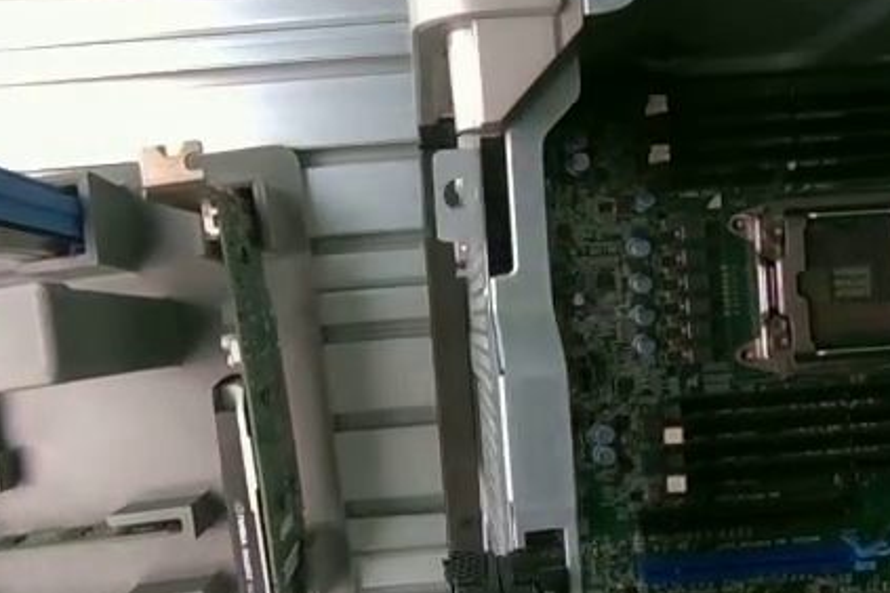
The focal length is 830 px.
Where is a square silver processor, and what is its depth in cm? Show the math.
Location: (851, 268)
Endpoints: (843, 197), (854, 369)
Size in pixels = √((854 − 843)² + (369 − 197)²) = 172 px
True size ≈ 7.4 cm
Depth = focal length × true size / size in pixels = 830 × 7.4 / 172 = 35.7 cm
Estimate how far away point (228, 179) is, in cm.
36.6
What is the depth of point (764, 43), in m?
0.322
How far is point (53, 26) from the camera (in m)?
0.372
